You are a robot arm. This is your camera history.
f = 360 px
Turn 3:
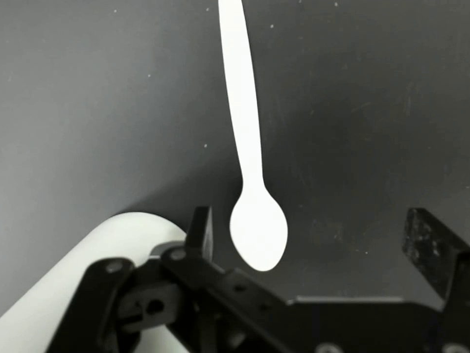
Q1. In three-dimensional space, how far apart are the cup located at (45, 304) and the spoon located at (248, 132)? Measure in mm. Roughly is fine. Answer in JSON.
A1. {"answer_mm": 115}

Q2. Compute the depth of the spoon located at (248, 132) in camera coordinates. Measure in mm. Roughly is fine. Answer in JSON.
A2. {"answer_mm": 183}

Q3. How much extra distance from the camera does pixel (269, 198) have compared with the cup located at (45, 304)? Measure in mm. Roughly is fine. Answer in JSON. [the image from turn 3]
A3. {"answer_mm": 59}

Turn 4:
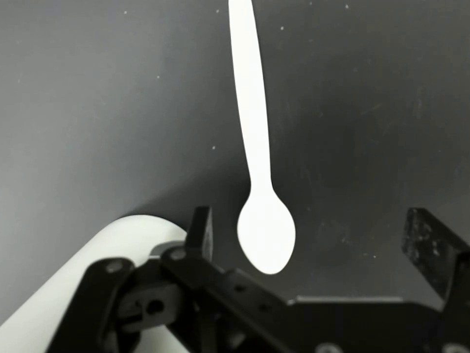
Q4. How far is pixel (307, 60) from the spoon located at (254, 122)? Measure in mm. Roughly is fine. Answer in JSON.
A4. {"answer_mm": 38}

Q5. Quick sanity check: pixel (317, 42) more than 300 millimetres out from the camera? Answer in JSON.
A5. {"answer": false}

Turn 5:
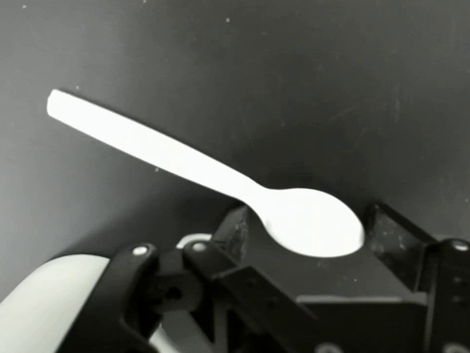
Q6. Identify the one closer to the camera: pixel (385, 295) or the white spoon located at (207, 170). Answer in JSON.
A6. {"answer": "white spoon located at (207, 170)"}

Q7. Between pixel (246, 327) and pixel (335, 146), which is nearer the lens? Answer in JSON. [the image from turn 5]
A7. {"answer": "pixel (246, 327)"}

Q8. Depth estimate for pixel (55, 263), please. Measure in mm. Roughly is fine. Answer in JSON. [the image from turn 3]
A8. {"answer_mm": 223}

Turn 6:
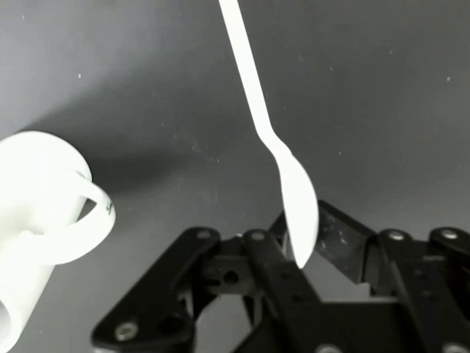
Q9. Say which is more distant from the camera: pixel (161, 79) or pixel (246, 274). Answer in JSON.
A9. {"answer": "pixel (161, 79)"}

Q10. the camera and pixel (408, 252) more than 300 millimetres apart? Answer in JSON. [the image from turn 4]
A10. {"answer": false}

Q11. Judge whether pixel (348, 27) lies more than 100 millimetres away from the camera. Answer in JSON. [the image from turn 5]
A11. {"answer": true}

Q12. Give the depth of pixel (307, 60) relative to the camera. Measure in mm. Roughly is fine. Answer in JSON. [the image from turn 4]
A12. {"answer_mm": 168}

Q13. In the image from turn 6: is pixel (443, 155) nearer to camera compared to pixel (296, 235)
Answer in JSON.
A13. {"answer": false}

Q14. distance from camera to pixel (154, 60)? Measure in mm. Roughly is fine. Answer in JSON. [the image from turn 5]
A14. {"answer_mm": 137}

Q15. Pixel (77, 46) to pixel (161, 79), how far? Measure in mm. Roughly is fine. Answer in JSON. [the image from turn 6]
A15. {"answer_mm": 54}

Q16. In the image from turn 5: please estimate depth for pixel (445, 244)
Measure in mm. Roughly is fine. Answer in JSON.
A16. {"answer_mm": 119}

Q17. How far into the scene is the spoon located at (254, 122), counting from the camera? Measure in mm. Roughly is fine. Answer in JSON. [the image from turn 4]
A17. {"answer_mm": 180}

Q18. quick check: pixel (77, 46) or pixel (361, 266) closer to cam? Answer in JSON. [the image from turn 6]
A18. {"answer": "pixel (361, 266)"}

